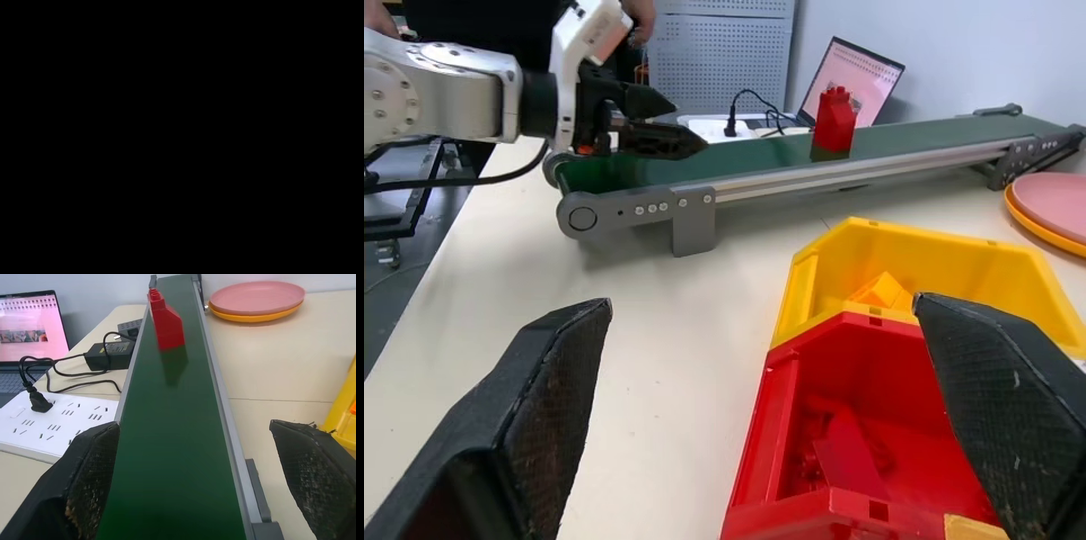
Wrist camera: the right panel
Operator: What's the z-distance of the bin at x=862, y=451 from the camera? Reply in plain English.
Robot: The depth is 0.233 m.
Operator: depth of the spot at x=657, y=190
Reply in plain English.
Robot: That's 0.387 m.
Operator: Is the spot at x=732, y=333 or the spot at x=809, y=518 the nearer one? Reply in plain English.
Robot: The spot at x=809, y=518, by the look of it.
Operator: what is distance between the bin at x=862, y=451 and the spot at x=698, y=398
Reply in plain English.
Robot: Roughly 0.111 m in a straight line.
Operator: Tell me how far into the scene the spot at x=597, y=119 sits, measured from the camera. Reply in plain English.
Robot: I'd say 0.341 m.
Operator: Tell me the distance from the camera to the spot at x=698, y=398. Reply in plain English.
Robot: I'd estimate 0.298 m.
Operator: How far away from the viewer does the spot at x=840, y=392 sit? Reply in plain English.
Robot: The depth is 0.278 m.
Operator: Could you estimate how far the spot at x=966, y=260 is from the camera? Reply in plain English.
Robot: 0.349 m from the camera.
